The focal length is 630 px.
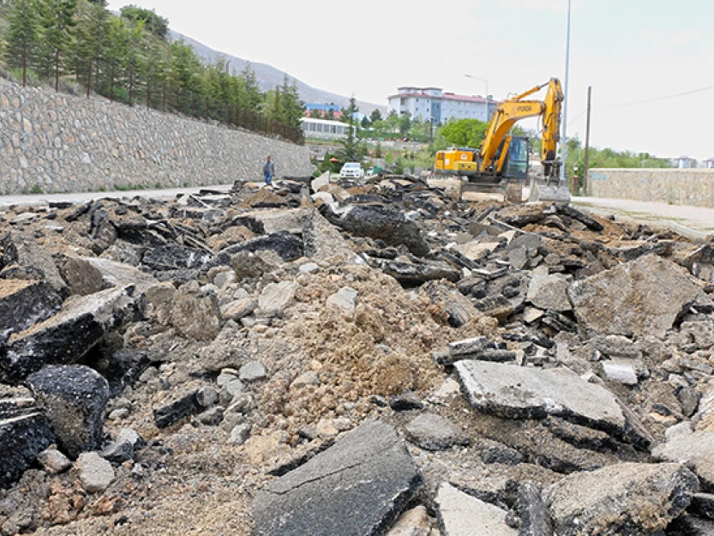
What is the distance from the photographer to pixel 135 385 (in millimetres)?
3605

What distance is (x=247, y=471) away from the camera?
282cm

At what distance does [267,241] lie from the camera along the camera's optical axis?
5698 mm

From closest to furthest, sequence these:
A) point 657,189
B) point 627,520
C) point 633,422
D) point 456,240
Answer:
point 627,520 → point 633,422 → point 456,240 → point 657,189

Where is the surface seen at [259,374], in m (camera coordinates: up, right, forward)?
(-0.59, -0.54, 3.53)

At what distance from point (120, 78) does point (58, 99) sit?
6.33m

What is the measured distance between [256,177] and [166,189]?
44.2ft

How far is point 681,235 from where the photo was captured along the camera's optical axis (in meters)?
10.6

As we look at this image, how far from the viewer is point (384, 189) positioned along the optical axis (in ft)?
48.6

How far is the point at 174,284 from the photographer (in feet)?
16.1

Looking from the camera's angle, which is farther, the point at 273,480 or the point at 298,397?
the point at 298,397

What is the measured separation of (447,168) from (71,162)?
11795 millimetres

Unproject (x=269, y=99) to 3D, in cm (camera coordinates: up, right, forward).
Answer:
(1409, -725, 5328)

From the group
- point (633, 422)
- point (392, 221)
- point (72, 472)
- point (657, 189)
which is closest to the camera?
point (72, 472)

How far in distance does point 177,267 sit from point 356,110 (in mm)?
72215

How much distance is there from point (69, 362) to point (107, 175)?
18.9m

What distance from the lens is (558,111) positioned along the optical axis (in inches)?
690

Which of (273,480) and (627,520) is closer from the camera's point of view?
(627,520)

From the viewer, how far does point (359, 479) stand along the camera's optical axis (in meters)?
2.54

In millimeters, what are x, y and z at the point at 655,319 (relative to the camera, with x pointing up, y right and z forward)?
(-401, 2324, 4800)

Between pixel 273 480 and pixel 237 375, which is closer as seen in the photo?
pixel 273 480

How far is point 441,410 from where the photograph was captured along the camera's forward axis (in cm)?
324

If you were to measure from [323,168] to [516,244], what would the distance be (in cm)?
4772
